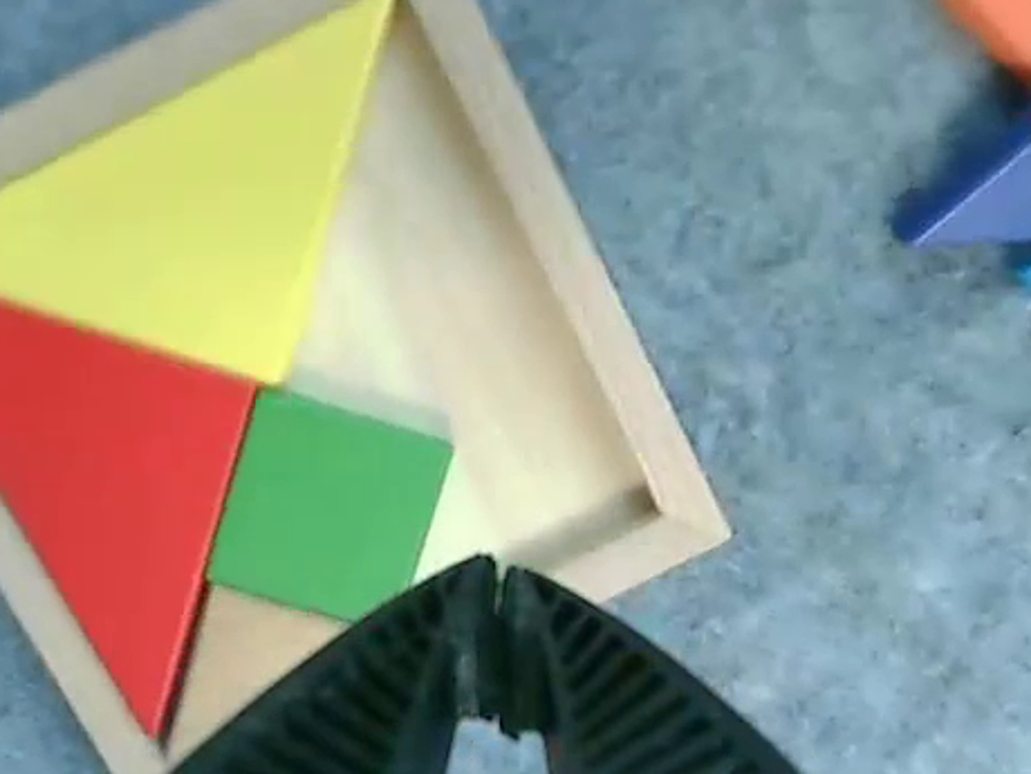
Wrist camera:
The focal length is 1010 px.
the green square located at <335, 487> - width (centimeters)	3
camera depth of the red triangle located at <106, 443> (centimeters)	18
